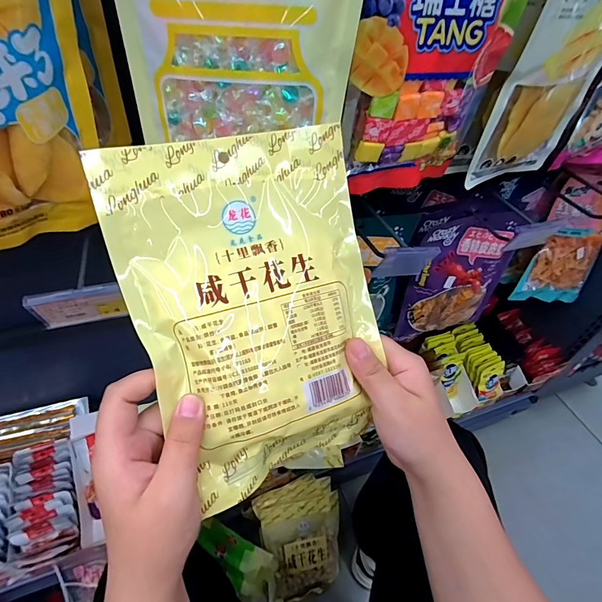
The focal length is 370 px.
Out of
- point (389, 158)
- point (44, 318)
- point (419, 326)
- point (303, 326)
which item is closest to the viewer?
point (303, 326)

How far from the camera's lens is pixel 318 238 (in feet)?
0.900

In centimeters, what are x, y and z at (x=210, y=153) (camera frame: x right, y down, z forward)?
(-6.1, -9.9, 25.0)

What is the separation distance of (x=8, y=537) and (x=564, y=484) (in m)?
1.302

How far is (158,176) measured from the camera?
9.28 inches

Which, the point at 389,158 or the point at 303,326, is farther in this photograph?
the point at 389,158

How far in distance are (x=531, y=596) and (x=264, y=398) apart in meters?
0.252

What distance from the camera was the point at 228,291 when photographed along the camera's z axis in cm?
24.5

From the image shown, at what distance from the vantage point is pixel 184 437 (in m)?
0.219

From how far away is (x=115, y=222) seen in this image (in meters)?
0.226

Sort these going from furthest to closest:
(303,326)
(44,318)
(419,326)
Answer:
(419,326) > (44,318) > (303,326)

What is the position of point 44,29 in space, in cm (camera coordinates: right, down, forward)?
(-17.0, -18.0, 24.5)

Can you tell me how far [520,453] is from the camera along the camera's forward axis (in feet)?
3.619

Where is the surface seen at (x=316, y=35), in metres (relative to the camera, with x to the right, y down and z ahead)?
(0.011, -0.182, 0.255)

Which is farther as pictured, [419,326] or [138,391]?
[419,326]

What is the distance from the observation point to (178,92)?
290 mm

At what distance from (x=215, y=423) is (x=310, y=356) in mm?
76

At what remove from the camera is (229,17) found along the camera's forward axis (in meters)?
0.251

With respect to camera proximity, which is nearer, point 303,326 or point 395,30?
point 303,326

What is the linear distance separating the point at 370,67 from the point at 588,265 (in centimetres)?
72.6

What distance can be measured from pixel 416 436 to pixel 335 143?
21.8 cm

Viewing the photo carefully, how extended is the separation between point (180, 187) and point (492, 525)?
0.331m

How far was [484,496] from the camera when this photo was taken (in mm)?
284
